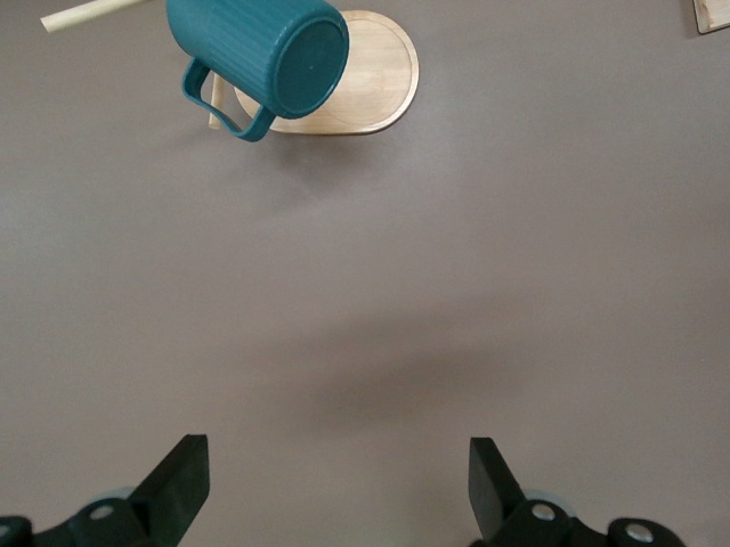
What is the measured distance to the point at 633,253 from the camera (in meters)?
0.55

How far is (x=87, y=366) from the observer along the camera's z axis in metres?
0.58

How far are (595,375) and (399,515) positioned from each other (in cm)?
32.4

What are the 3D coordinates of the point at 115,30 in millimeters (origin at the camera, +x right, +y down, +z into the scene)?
(-302, -297, 524)

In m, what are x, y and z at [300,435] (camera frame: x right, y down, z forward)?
(-0.091, 0.211, 0.590)

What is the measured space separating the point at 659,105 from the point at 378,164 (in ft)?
1.12

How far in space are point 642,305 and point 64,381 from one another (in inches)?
30.00

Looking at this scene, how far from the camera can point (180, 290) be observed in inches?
22.27

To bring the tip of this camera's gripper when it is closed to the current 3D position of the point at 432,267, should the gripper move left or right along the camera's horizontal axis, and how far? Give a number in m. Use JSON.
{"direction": "right", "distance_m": 0.091}

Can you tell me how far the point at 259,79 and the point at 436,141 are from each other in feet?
0.96

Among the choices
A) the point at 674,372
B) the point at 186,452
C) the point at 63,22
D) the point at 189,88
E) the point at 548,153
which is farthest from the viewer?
the point at 674,372

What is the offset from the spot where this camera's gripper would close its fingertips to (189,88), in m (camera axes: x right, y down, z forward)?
(-0.127, -0.208, 0.173)

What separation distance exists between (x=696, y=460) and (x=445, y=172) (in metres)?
0.51

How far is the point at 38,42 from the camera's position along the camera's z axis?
1.731 ft

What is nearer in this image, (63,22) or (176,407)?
(63,22)

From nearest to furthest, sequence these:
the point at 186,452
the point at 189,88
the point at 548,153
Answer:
the point at 186,452
the point at 189,88
the point at 548,153

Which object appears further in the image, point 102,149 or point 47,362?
point 47,362

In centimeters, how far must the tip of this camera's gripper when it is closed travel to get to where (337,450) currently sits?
46.1

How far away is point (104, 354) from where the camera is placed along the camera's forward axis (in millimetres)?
580

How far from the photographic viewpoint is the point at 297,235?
553 mm

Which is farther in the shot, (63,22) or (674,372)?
(674,372)

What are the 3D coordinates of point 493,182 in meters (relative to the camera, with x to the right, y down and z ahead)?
(0.152, -0.117, 0.539)

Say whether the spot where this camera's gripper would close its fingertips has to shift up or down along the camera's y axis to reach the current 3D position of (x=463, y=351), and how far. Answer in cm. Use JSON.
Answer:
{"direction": "down", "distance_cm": 3.2}

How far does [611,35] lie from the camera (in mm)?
512

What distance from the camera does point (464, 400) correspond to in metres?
0.58

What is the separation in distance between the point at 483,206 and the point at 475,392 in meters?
0.24

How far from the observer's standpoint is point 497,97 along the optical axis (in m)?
0.52
